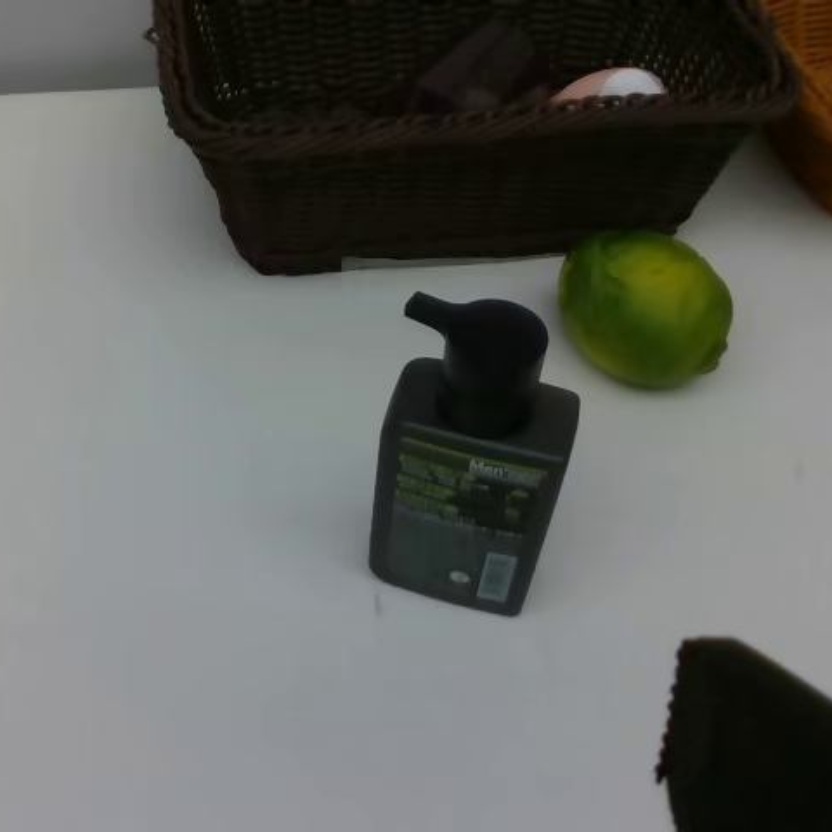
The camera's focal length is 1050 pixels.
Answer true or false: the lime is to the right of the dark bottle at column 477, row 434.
true
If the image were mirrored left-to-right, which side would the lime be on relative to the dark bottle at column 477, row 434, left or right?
left
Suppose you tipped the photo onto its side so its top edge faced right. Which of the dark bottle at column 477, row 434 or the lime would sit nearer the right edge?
the lime
